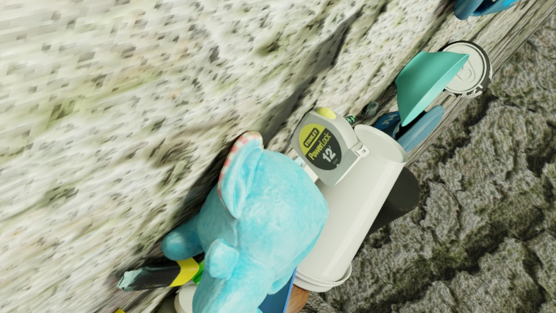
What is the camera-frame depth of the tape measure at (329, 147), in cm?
59.3
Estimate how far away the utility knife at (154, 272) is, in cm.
56.7
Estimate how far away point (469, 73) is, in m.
0.929
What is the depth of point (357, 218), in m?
0.828
